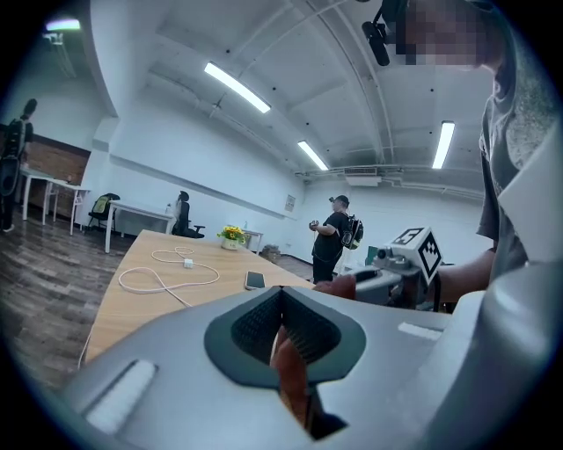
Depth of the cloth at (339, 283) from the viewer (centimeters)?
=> approximately 16.3 centimeters
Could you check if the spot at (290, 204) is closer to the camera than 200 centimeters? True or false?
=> false
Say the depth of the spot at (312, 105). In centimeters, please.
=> approximately 208.9 centimeters
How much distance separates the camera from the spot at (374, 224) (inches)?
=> approximately 128.2 inches
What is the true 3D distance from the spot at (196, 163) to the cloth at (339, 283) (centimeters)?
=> approximately 323.7 centimeters
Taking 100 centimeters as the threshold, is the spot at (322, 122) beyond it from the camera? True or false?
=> true
